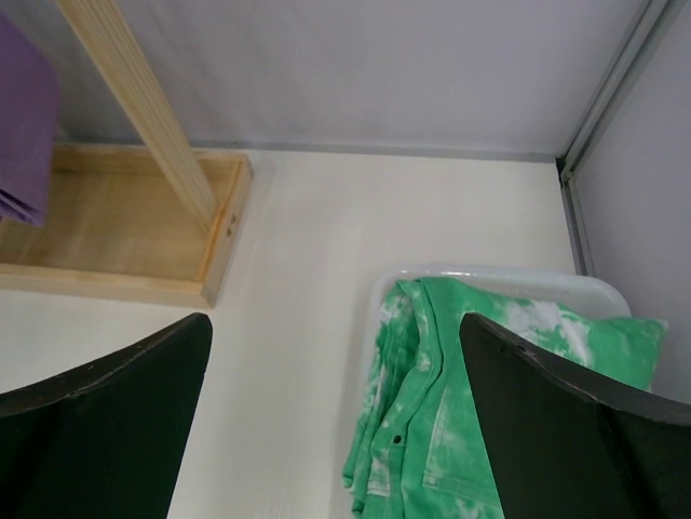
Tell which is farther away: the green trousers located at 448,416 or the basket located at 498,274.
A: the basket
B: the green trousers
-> A
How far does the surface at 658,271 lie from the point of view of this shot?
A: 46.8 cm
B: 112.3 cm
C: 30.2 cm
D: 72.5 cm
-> A
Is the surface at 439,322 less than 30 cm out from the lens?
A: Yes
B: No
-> B
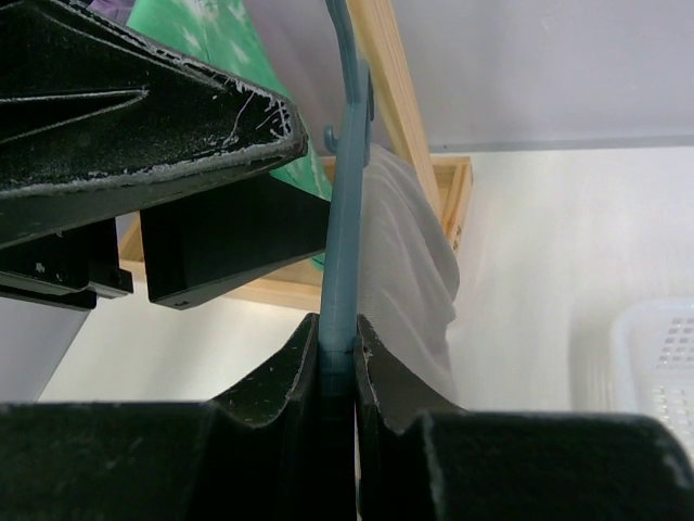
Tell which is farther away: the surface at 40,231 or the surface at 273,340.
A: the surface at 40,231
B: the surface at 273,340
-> B
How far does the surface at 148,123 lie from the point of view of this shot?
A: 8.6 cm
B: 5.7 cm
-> A
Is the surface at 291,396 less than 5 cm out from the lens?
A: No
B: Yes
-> A
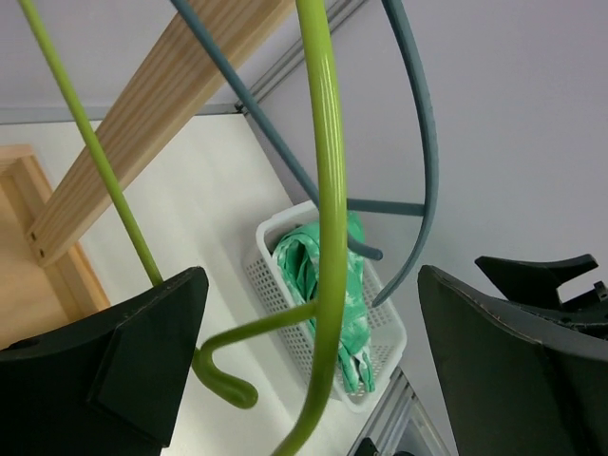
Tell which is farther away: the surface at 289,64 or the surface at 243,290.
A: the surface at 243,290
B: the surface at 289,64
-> B
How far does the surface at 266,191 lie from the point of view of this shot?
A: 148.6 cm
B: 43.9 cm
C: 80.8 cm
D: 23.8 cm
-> C
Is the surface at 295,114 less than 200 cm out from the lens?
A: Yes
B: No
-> A
